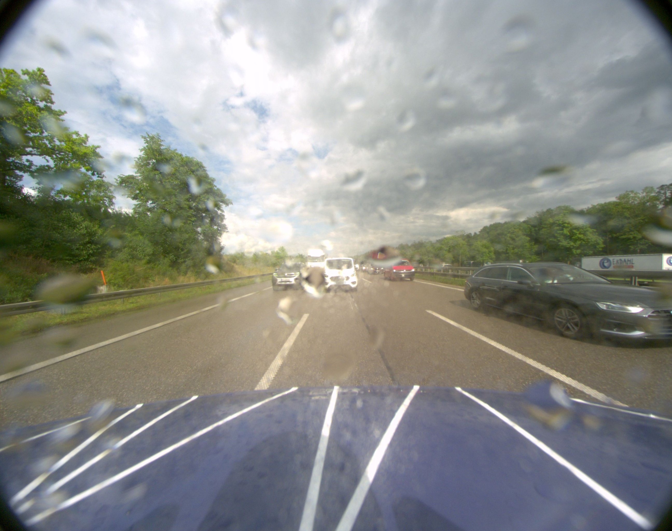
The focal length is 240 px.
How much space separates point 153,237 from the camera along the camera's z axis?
17.0m

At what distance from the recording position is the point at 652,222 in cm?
4851

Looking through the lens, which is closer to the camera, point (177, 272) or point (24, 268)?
point (24, 268)

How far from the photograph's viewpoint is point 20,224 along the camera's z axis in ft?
34.6

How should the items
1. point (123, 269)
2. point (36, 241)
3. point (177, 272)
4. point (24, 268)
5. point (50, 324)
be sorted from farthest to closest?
point (177, 272) → point (123, 269) → point (36, 241) → point (24, 268) → point (50, 324)

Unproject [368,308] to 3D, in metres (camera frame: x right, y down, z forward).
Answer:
(1.15, 1.49, 8.80)

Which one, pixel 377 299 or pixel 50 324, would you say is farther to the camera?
pixel 377 299

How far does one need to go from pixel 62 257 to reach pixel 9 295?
12.7 ft

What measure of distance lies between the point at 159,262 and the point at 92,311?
9.93 m

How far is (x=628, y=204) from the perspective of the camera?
183ft

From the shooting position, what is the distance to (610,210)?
5859 centimetres

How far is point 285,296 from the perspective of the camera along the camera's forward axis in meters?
12.8

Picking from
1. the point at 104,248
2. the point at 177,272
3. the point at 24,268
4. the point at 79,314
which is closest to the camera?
the point at 79,314

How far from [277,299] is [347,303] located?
3859 mm

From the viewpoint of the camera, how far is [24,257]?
10.2 metres

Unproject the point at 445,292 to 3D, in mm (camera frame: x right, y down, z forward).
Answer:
(5744, 1310, 12586)

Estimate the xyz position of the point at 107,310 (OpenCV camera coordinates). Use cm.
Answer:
(-873, 160, 897)

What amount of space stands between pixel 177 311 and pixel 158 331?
11.4 feet

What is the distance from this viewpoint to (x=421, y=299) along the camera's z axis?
420 inches

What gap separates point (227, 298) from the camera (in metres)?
13.0

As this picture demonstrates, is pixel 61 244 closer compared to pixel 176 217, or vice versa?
pixel 61 244

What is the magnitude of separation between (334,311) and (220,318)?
383 cm

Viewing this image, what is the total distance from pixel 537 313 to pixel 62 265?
738 inches
